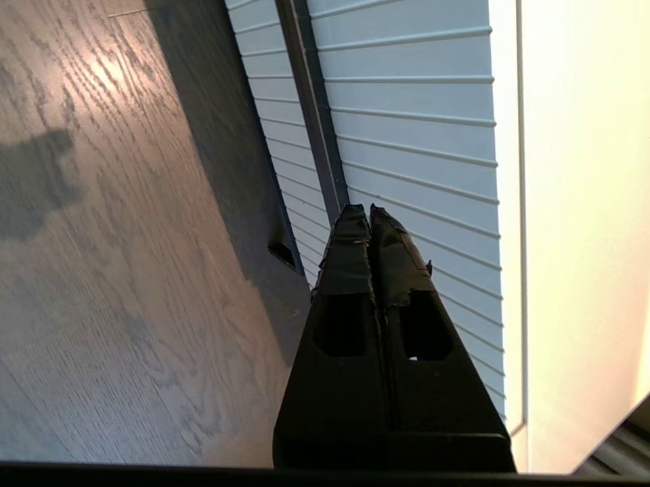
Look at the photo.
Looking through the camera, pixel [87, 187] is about 19in away.
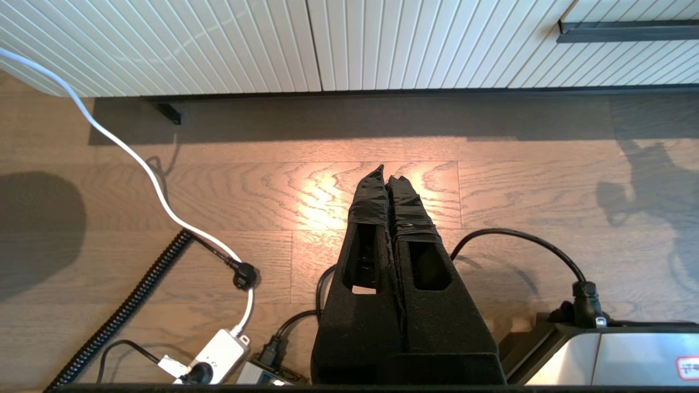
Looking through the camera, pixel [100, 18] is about 16in away.
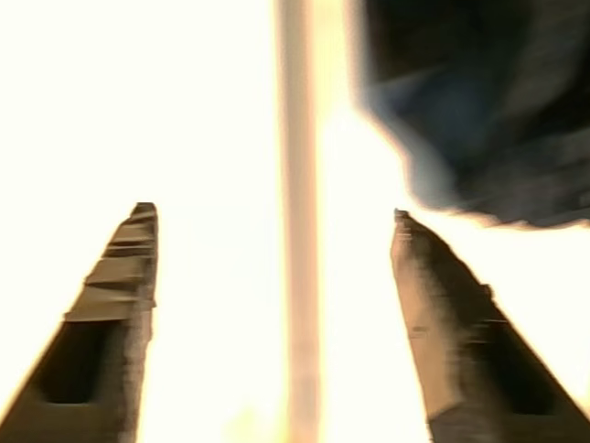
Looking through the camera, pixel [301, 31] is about 11in away.
